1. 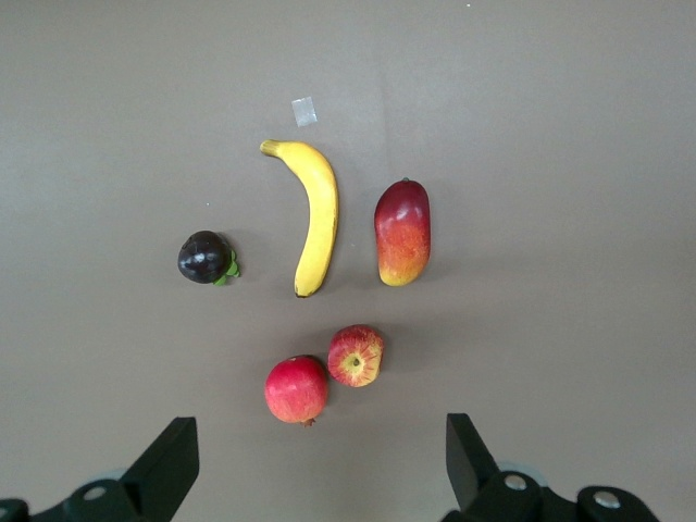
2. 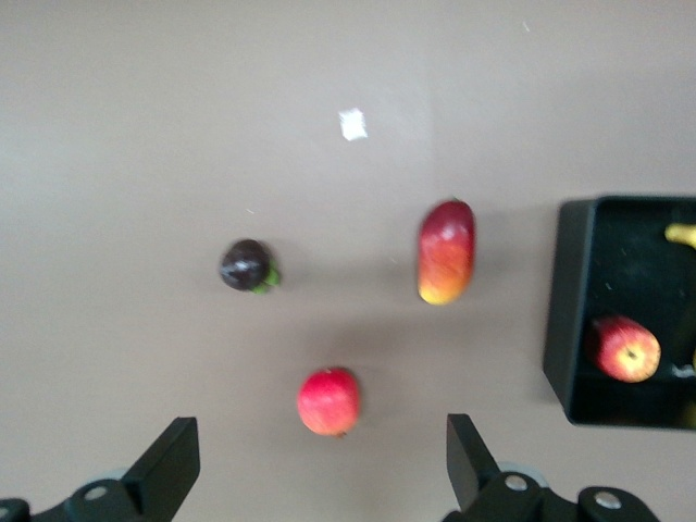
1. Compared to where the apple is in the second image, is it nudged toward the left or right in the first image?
left
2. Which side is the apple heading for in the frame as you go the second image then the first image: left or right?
left
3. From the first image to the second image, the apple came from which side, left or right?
left
